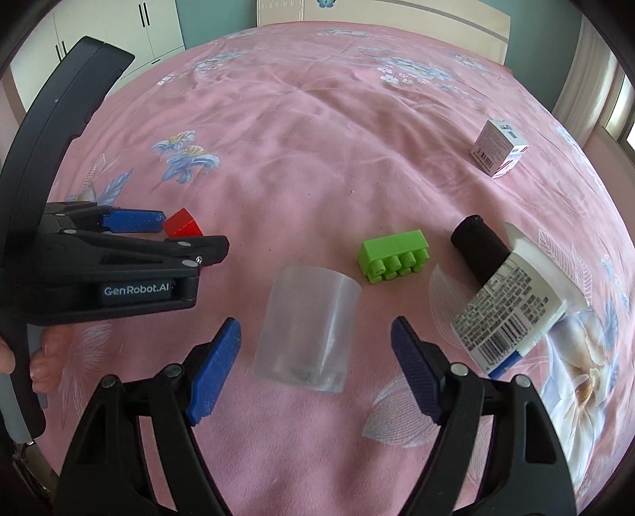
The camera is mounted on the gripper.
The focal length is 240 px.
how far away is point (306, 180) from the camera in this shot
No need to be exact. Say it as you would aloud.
Twenty centimetres.
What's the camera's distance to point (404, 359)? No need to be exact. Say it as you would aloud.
Ten centimetres.
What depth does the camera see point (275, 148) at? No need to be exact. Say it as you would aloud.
Twenty-three centimetres.
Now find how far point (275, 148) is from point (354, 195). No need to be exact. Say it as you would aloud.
Ten centimetres.
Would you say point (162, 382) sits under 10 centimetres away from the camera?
Yep.
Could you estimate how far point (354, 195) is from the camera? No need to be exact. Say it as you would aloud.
Nineteen centimetres.
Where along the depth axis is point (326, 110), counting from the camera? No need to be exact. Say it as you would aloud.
Twenty-seven centimetres.
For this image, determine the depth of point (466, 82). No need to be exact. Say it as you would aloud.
Forty-three centimetres.
